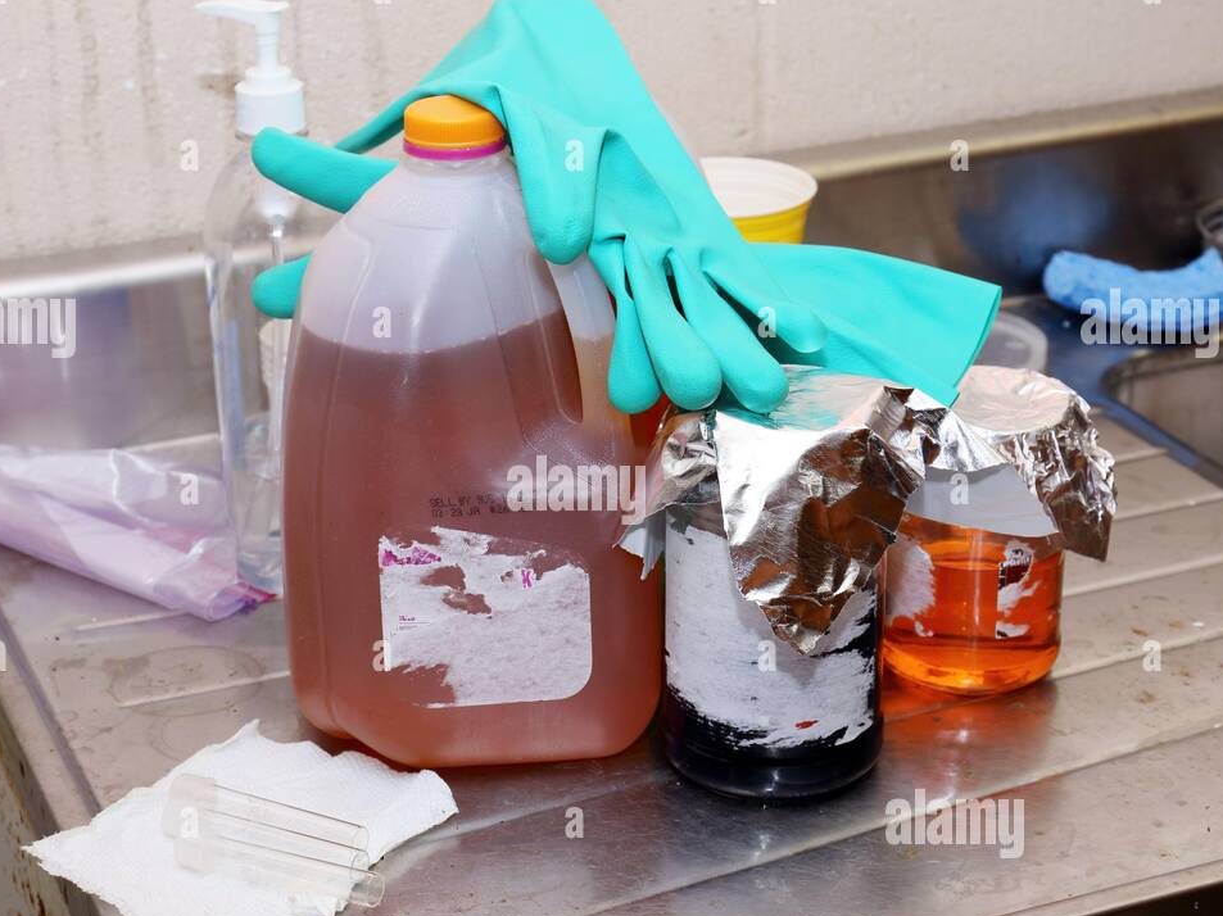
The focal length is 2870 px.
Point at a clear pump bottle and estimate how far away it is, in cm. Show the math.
Location: (232, 268)
Endpoints: (253, 584), (258, 3)
Size in pixels = sqrt((258 - 253)^2 + (584 - 3)^2) = 581 px
Real size: about 26.8 cm
Depth = focal length * real size / size in pixels = 2870 * 26.8 / 581 = 132.4 cm
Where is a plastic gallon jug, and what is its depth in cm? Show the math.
Location: (460, 476)
Endpoints: (420, 101), (490, 762)
Size in pixels = sqrt((490 - 420)^2 + (762 - 101)^2) = 665 px
Real size: about 25.3 cm
Depth = focal length * real size / size in pixels = 2870 * 25.3 / 665 = 109.2 cm
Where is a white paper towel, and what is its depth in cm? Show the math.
Location: (226, 898)
Endpoints: (49, 873), (447, 788)
Size in pixels = sqrt((447 - 49)^2 + (873 - 788)^2) = 407 px
Real size: about 15.3 cm
Depth = focal length * real size / size in pixels = 2870 * 15.3 / 407 = 107.9 cm
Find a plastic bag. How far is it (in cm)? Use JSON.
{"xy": [85, 516], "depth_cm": 132.9}
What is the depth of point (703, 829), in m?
1.109
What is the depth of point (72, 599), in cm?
128.1
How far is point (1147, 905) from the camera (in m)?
1.056
